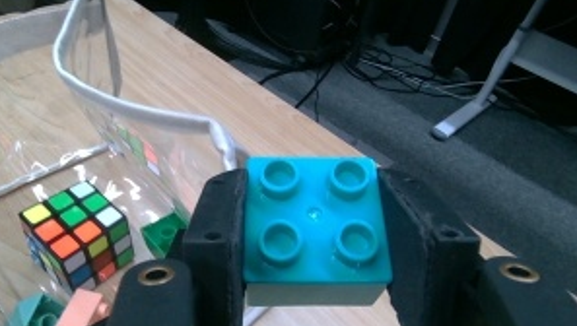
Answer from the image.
Who is nearer to the camera, the multicoloured puzzle cube at (78, 231) or the spot at (360, 173)?
The spot at (360, 173).

Determine whether the spot at (385, 84) is positioned at a distance of less than 800 millimetres from the camera. (Y/N)
N.

i need the depth for the spot at (68, 97)
Report lengths in mm. No need to be exact.
About 481 millimetres.

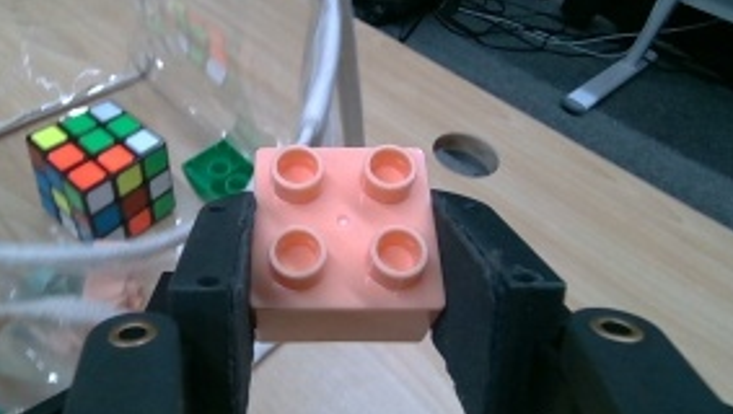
Who is nearer to the camera, the pink brick at (343, 241) or the spot at (9, 99)?
The pink brick at (343, 241).

Determine whether the spot at (203, 363) is positioned at a distance of less than 100 millimetres from the camera. (Y/N)
Y.

i need the depth for the puzzle cube at (99, 166)
Report lengths in mm. No need to be exact.
About 279 millimetres.

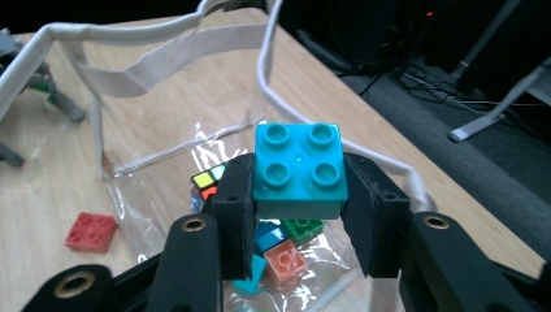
Who is nearer to the camera, the red brick at (90, 232) or the spot at (307, 161)?
The spot at (307, 161).

Determine whether the spot at (498, 135) is positioned at a distance of less than 3000 millimetres from the camera. (Y/N)
Y.

i need the depth for the teal brick at (299, 170)
Report lengths in mm. No need to be exact.
About 91 millimetres.

